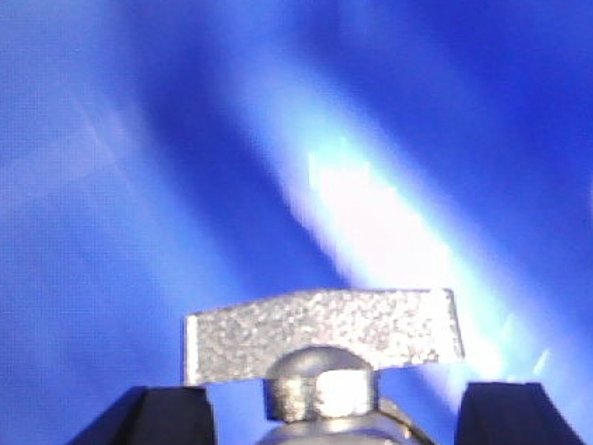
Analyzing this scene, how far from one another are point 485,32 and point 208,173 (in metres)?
0.169

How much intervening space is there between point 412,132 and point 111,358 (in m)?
0.183

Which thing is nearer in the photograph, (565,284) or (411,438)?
(411,438)

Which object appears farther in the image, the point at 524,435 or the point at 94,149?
the point at 94,149

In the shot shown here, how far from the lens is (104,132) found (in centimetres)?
36.9

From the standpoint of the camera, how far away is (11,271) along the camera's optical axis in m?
0.348

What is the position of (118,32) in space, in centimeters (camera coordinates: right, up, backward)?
(-8.1, 8.7, -32.6)

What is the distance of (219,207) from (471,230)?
0.133 meters

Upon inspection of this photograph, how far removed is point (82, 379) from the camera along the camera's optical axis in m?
0.309

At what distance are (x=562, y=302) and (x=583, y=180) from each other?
0.057 m

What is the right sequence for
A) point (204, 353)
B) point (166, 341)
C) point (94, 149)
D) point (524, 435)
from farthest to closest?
point (94, 149)
point (166, 341)
point (204, 353)
point (524, 435)

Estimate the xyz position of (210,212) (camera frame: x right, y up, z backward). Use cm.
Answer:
(-4.6, 0.5, -37.8)

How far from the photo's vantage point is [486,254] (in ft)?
1.103

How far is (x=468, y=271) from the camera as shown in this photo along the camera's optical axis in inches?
12.99

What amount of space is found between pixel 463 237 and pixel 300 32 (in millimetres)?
157

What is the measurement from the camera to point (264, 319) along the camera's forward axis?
115 millimetres

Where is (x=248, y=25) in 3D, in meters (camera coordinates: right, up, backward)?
(-0.026, 0.107, -0.383)

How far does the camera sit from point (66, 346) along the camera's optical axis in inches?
12.61

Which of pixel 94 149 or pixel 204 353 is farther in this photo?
pixel 94 149

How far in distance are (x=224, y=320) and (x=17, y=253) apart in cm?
26.6

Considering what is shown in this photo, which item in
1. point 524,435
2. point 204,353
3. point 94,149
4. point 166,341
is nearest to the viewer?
point 524,435

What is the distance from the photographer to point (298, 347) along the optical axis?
0.115 m

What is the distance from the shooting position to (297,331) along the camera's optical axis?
11.5 centimetres
